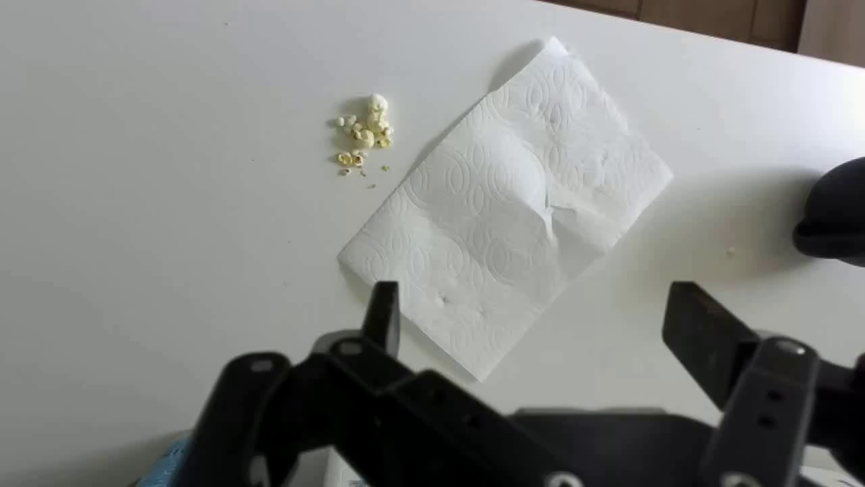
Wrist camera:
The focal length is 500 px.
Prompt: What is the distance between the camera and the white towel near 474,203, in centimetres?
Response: 44.8 centimetres.

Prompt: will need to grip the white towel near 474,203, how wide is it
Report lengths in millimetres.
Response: 181 millimetres.

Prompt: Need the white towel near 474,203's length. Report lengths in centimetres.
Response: 27.5 centimetres.

